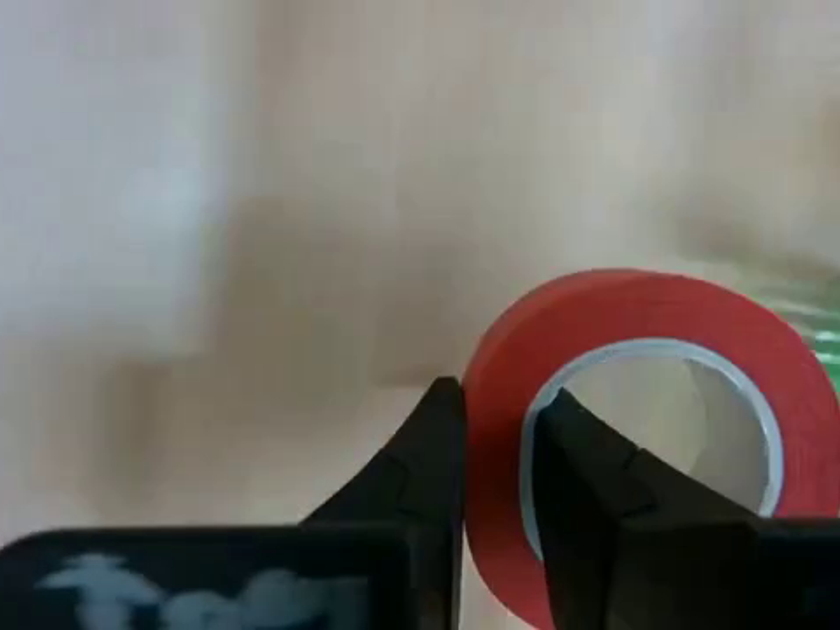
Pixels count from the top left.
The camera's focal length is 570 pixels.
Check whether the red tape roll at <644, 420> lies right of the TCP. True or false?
true
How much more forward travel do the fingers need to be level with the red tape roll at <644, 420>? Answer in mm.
Roughly 36 mm.
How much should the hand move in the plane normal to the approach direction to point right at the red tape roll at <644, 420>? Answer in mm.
Right by 42 mm / down by 24 mm.
